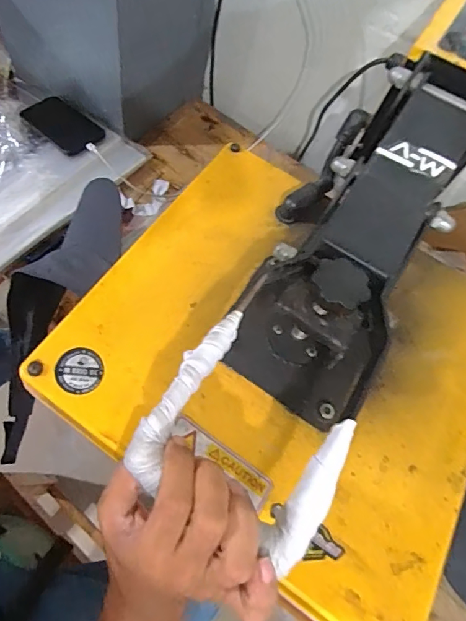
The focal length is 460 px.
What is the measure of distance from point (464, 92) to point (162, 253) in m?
0.358

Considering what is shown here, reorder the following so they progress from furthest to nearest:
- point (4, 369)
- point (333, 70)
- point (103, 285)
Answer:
point (4, 369), point (333, 70), point (103, 285)

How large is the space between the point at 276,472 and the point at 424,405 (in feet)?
0.552

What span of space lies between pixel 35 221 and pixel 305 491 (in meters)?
0.528

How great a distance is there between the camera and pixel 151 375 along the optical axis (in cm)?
41.9

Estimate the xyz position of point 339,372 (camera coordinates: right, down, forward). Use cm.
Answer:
(9.4, 5.4, 44.8)

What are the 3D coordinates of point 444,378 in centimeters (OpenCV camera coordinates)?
(20.5, 6.4, 49.7)

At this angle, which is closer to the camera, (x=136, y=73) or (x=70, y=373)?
(x=70, y=373)

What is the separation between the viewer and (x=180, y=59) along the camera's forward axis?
76.9 cm

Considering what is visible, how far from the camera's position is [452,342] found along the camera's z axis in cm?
51.5

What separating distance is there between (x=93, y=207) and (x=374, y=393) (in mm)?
394

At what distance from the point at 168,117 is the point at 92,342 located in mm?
572

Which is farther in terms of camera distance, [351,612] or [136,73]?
[136,73]

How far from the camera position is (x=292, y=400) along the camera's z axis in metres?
0.445

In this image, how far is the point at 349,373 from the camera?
0.445m

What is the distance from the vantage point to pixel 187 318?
454mm

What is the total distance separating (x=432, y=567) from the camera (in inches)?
16.44

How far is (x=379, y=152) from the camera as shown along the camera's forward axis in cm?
46.3

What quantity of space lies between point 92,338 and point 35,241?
295 millimetres

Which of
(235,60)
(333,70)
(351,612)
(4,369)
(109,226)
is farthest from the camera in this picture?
(4,369)

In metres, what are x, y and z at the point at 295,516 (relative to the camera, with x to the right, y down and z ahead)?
(0.036, 0.127, 0.309)

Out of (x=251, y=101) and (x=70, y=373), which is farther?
(x=251, y=101)

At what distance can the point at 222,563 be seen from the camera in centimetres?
28.4
